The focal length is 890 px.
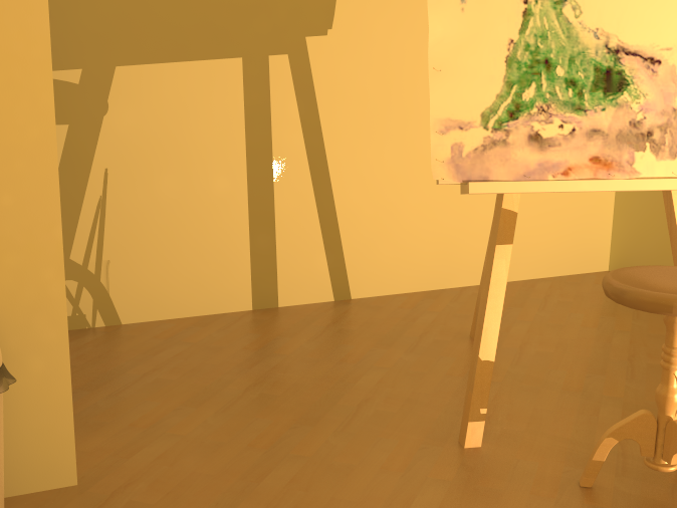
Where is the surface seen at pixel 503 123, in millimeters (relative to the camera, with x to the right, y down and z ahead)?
(446, -351, 2451)

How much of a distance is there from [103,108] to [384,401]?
1599 millimetres

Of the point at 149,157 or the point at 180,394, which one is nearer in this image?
the point at 180,394

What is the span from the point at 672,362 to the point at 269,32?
2.20m

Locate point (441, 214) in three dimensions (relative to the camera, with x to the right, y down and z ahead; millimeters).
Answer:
(483, -186, 4231)

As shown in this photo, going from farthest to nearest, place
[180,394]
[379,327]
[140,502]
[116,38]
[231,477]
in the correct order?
[379,327] > [116,38] > [180,394] > [231,477] > [140,502]

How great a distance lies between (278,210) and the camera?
3.86 meters

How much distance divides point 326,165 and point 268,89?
0.42m

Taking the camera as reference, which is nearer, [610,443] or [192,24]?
[610,443]

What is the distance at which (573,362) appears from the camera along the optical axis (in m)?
3.26

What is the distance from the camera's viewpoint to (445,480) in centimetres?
231

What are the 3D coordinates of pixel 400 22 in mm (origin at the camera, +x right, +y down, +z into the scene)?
(268, -1011, 3946)

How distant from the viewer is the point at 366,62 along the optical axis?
3.91 meters

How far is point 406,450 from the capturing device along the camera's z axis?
8.15ft

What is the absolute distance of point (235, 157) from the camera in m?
3.73

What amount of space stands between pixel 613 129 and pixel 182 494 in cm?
152

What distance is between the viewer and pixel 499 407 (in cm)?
282

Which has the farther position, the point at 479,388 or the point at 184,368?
the point at 184,368

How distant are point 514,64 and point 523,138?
200 millimetres

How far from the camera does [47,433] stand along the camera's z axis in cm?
217

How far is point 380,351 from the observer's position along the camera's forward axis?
3345mm

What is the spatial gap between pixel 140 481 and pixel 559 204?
2909 mm

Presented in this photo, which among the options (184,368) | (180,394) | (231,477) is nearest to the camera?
(231,477)
